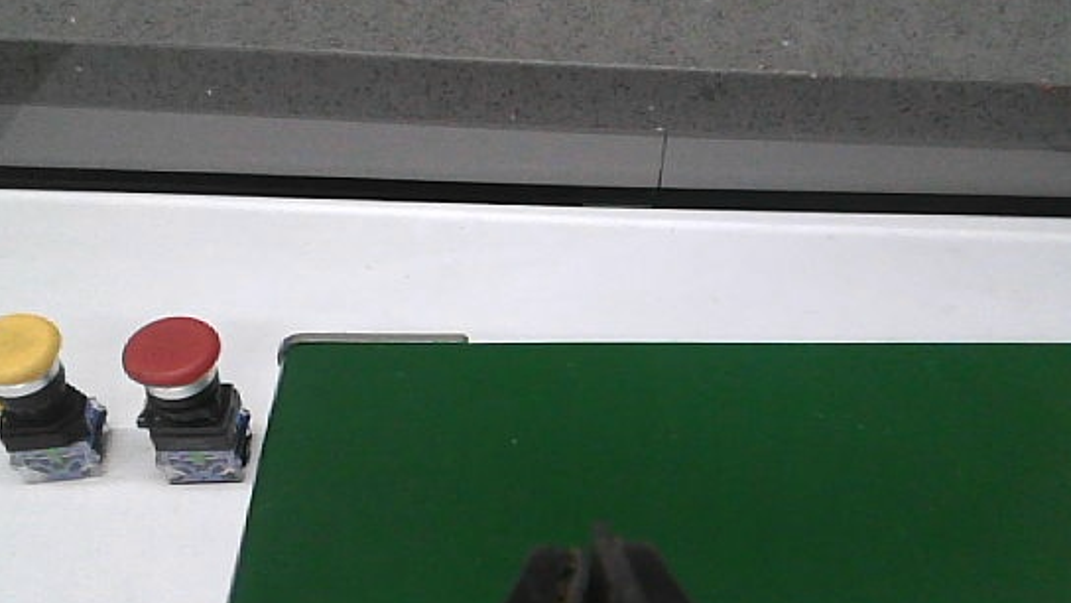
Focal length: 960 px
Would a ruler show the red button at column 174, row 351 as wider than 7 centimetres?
No.
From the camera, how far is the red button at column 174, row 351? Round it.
~40 centimetres.
